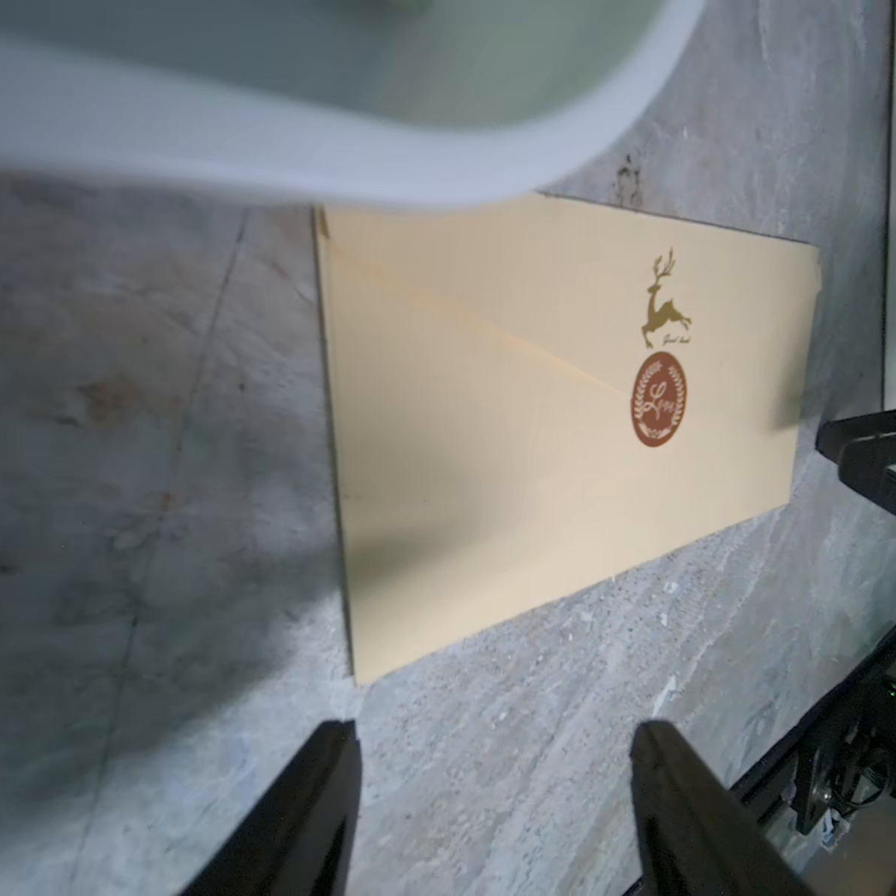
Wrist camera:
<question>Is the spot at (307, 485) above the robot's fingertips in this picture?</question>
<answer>yes</answer>
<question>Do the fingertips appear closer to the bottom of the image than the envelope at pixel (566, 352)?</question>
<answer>yes</answer>
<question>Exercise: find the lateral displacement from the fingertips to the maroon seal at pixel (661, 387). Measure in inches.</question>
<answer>right by 2.3 inches</answer>
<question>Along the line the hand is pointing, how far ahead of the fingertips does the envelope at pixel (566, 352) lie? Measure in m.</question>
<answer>0.079 meters</answer>
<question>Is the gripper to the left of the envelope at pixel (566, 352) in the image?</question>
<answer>yes</answer>
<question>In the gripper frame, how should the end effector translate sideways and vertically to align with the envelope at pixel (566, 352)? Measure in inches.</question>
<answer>right by 0.8 inches, then up by 1.9 inches</answer>
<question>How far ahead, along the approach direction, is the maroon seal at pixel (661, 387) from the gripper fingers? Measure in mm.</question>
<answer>102 millimeters</answer>
